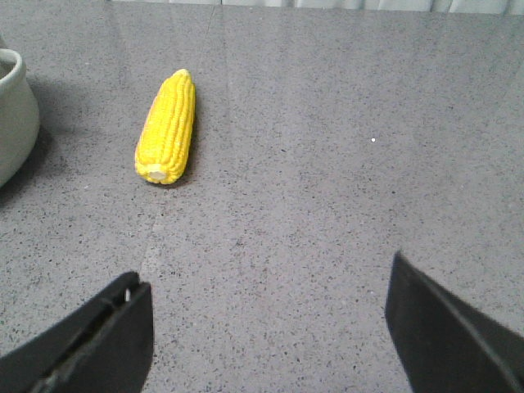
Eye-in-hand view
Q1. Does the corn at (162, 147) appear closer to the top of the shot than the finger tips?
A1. yes

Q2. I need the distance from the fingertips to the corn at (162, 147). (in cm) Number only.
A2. 30.1

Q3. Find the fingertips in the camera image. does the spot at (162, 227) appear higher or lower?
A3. higher

